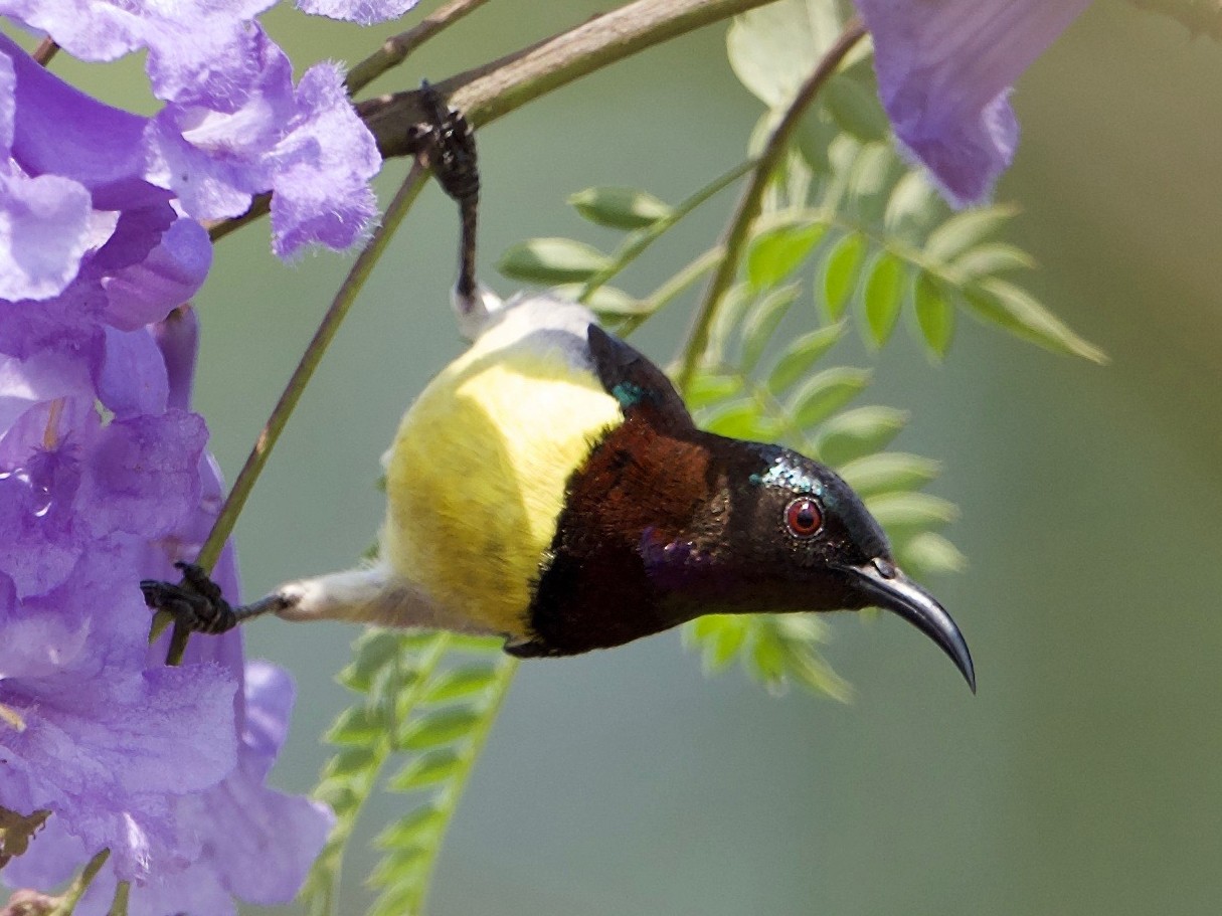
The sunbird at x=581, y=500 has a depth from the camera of 25 cm.
